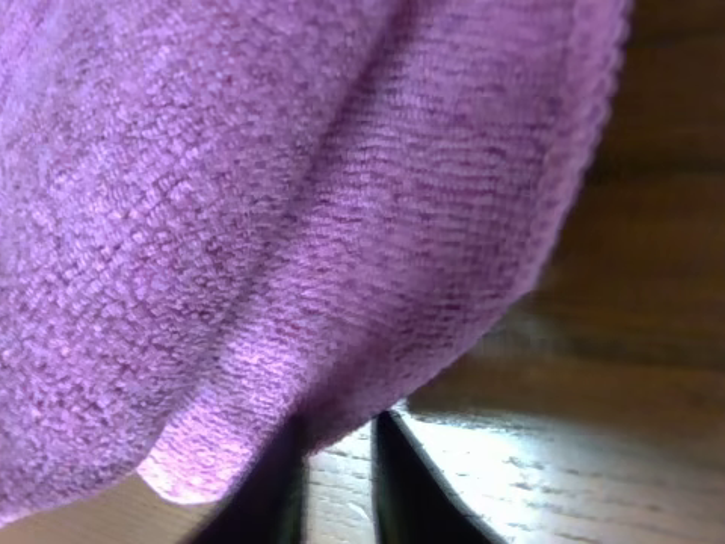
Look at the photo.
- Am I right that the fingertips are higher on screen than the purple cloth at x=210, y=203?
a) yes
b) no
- b
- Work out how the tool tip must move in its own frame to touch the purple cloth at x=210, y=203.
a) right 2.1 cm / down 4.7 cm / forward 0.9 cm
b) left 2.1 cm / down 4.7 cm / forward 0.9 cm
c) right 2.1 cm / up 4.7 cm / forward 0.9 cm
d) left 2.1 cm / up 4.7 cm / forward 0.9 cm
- d
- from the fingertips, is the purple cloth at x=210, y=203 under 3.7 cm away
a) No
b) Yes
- a
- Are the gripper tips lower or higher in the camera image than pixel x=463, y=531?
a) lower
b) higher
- b
